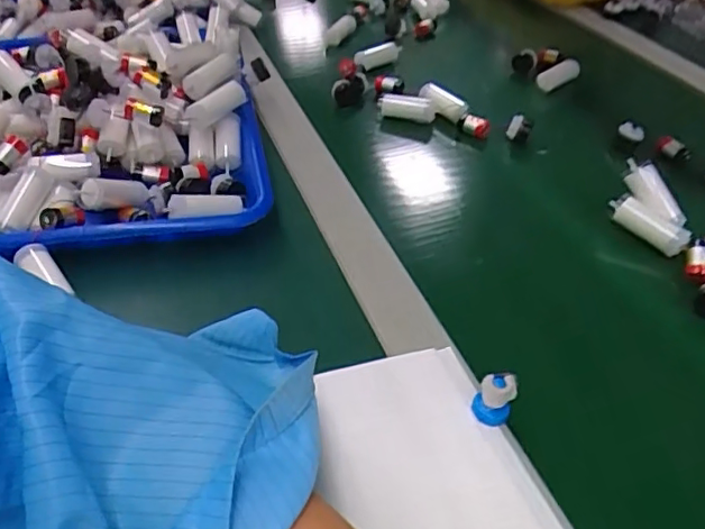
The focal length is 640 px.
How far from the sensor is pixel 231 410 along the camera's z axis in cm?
24.4

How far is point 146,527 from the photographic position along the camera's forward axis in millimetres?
224

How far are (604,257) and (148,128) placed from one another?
1.202 ft

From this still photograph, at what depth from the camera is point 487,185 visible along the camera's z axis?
0.610 meters

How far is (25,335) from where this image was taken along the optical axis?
0.216 metres

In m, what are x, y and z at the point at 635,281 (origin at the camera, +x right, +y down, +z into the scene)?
(0.209, 0.012, 0.494)

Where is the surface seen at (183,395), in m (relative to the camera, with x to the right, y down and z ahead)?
(-0.065, 0.050, 0.243)

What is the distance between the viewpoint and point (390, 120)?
1.990 ft

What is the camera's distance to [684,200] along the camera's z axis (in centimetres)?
57.3

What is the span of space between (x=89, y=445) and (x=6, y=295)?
6.2cm

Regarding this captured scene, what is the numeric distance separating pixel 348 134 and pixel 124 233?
1.022 ft

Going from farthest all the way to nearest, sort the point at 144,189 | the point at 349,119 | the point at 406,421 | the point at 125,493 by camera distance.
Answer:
1. the point at 349,119
2. the point at 144,189
3. the point at 406,421
4. the point at 125,493

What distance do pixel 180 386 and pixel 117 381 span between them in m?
0.023

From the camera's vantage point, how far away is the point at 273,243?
472 millimetres

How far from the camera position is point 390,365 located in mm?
367

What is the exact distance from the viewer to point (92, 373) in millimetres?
231

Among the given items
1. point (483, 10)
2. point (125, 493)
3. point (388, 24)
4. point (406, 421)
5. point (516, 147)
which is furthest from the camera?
point (483, 10)

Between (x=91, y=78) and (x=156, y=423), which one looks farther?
(x=91, y=78)

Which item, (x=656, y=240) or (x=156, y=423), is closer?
(x=156, y=423)

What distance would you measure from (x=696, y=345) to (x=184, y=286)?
360mm

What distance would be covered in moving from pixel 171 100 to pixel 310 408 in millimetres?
317

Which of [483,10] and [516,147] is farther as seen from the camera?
[483,10]

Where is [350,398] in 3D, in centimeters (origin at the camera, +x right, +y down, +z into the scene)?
(-0.1, 7.3, 35.5)
